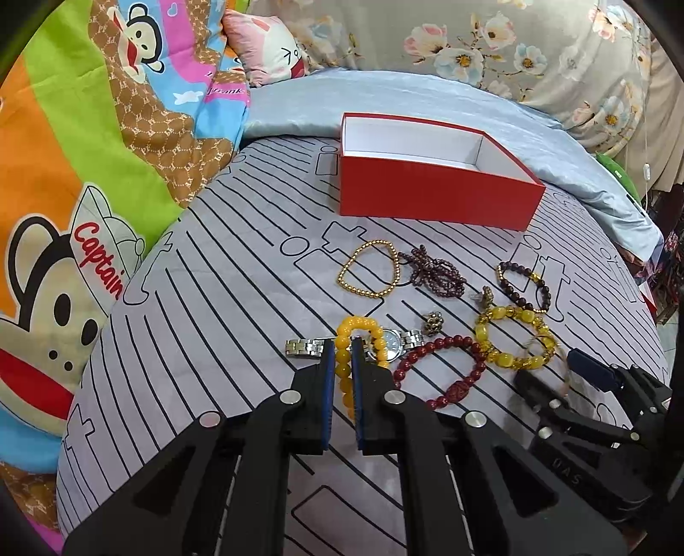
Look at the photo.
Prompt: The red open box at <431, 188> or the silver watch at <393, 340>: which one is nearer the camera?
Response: The silver watch.

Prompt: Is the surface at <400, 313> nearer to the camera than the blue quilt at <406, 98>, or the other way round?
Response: The surface at <400, 313>.

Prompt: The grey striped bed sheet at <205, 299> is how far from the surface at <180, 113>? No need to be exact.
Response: 36 centimeters.

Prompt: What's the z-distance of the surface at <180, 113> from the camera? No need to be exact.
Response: 32 centimeters.

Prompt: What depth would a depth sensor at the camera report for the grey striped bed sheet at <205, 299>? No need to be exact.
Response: 19 centimeters.

